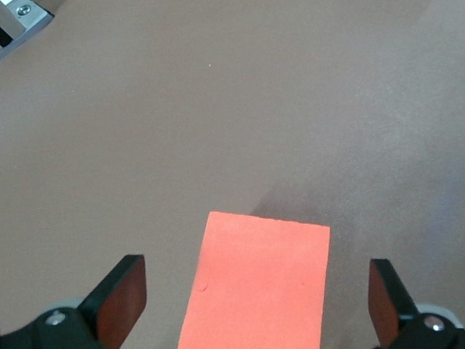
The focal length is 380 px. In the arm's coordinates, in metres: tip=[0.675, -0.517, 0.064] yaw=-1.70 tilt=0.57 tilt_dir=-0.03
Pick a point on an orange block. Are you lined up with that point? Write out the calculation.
Orange block: pixel (257, 294)
Spot straight below the gripper: (259, 279)
Offset right in the picture ≈ -0.001 m
Offset up in the picture ≈ -0.006 m
Picture right, in the arm's axes = (cos(yaw), sin(yaw)) = (cos(-1.70), sin(-1.70)) = (-0.129, -0.992)
Picture up, in the arm's axes = (-sin(yaw), cos(yaw)) = (0.992, -0.129)
Move = offset right * picture right + offset up * picture up = -0.001 * (-0.129, -0.992) + (-0.006) * (0.992, -0.129) = (-0.006, 0.002) m
New position = tip + move = (0.675, -0.517) + (-0.006, 0.002) = (0.669, -0.515) m
Distance to move = sqrt((-0.006)^2 + 0.002^2) = 0.006 m
Lined up (within 0.02 m)? 0.006 < 0.02, so yes
